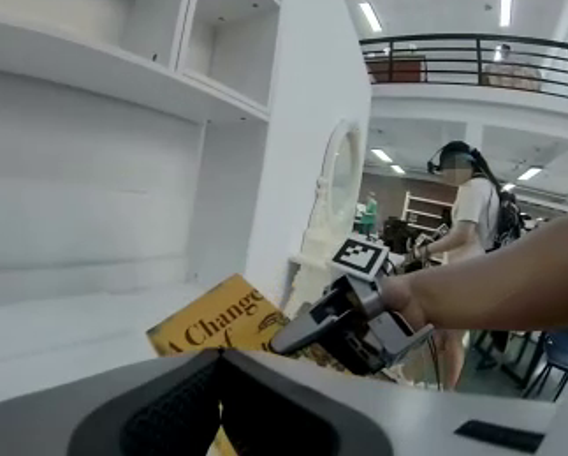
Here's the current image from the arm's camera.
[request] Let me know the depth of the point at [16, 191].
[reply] 0.37 meters.
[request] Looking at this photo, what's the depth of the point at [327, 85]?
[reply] 1.43 meters.
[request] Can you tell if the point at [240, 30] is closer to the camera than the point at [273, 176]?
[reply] Yes.
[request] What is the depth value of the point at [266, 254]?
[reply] 1.23 meters.
